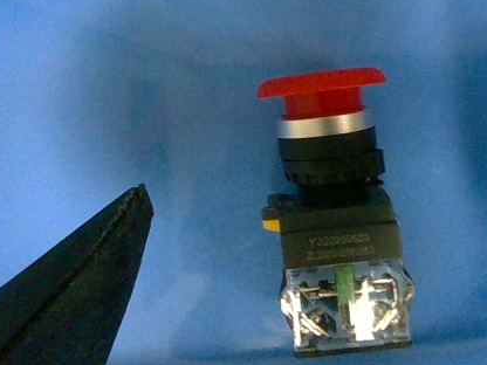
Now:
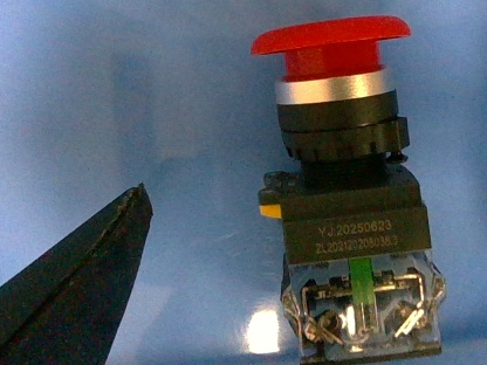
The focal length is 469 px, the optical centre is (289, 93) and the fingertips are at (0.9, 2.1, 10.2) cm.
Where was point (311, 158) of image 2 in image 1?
[304, 182]
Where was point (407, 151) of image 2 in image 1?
[383, 176]
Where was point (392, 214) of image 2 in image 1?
[370, 228]
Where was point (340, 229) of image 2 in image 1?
[327, 240]
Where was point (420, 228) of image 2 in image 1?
[392, 240]
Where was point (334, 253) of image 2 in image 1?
[322, 260]
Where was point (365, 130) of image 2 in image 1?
[348, 159]
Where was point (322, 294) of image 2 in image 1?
[313, 294]
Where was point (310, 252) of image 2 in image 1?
[303, 259]
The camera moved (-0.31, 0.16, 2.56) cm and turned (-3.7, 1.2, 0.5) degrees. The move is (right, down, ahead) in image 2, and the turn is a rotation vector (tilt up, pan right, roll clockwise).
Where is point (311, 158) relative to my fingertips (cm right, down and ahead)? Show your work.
In image 1: (304, 182)
Lens distortion: small
Corrected for the turn = (304, 182) rotated by (3.7, -1.2, -0.5) degrees = (295, 151)
Disparity in x = 295 − 311 = -16 px
Pixels from centre = 295 − 289 = 6 px
Depth = (focal length × move right − pixels from centre × move ahead) ÷ disparity = (469 × (-0.31) − 6 × 2.56) ÷ (-16) = (-145.39 − 15.36) ÷ (-16) = -160.75 ÷ (-16) = 10.0 cm
Right of the camera = (x − centre x) × depth ÷ focal length = (311 − 289) × 10.0 ÷ 469 = 0.5 cm
Down from the camera = (y − centre y) × depth ÷ focal length = (158 − 93) × 10.0 ÷ 469 = 1.4 cm
From the fingertips = (right, down, depth) − fingertips = (0.5, 1.4, 10.0) − (0.9, 2.1, 10.2) = (-0.4, -0.7, -0.2) cm
Would closing now pinch that exact spot? yes
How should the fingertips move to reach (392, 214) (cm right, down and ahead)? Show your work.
In image 1: (370, 228)
Lens distortion: small
Corrected for the turn = (370, 228) rotated by (3.7, -1.2, -0.5) degrees = (360, 195)
Disparity in x = 360 − 392 = -32 px
Pixels from centre = 360 − 289 = 71 px
Depth = (focal length × move right − pixels from centre × move ahead) ÷ disparity = (469 × (-0.31) − 71 × 2.56) ÷ (-32) = (-145.39 − 181.76) ÷ (-32) = -327.15 ÷ (-32) = 10.2 cm
Right of the camera = (x − centre x) × depth ÷ focal length = (392 − 289) × 10.2 ÷ 469 = 2.2 cm
Down from the camera = (y − centre y) × depth ÷ focal length = (214 − 93) × 10.2 ÷ 469 = 2.6 cm
From the fingertips = (right, down, depth) − fingertips = (2.2, 2.6, 10.2) − (0.9, 2.1, 10.2) = (1.3, 0.5, 0.0) cm
Would closing now pinch that exact spot? yes
